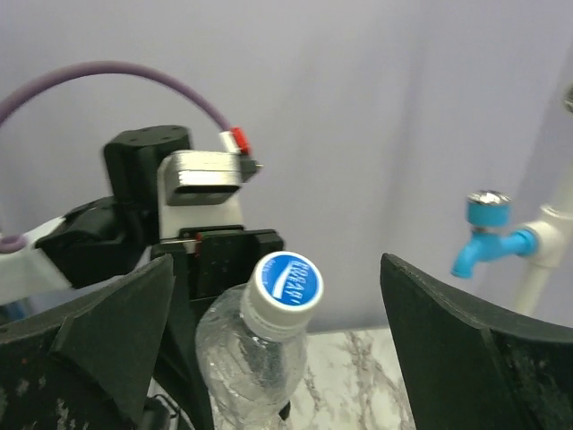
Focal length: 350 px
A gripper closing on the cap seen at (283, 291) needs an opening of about 3 centimetres.
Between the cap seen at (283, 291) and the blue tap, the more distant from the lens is the blue tap.
